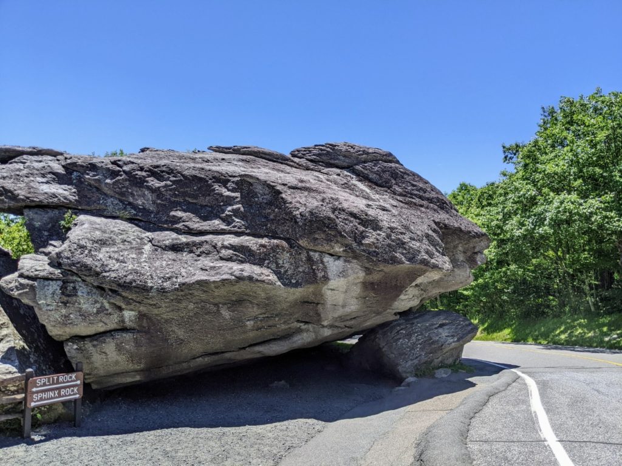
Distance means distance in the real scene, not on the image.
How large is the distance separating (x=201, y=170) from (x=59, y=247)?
3.66 metres

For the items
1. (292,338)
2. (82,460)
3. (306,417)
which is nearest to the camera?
(82,460)

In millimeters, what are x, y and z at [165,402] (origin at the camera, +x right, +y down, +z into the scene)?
(-3539, 4130, 10703)

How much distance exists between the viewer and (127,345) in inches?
387

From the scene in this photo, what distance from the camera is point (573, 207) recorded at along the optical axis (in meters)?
19.9

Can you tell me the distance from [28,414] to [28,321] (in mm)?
3019

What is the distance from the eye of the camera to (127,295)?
30.6 ft

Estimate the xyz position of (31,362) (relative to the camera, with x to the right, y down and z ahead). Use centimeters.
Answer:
(-605, 281, 954)

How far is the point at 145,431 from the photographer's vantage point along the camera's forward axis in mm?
8859

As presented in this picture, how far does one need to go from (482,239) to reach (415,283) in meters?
3.48

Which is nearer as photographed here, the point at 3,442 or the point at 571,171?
the point at 3,442

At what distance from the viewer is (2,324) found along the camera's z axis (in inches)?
379

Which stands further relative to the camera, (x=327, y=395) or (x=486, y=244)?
(x=486, y=244)

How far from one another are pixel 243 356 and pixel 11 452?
17.1 ft

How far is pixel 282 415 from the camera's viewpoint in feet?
32.5

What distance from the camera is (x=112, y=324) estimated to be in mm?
9633

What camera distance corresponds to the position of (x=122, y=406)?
10352mm

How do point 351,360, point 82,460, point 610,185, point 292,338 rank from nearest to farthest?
point 82,460 → point 292,338 → point 351,360 → point 610,185

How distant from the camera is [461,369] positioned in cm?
1319

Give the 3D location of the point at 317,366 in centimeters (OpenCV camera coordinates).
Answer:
(21, 444, 1465)

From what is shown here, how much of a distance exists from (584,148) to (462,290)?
17.6 meters

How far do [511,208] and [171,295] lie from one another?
2075cm

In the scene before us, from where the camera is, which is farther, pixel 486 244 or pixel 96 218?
pixel 486 244
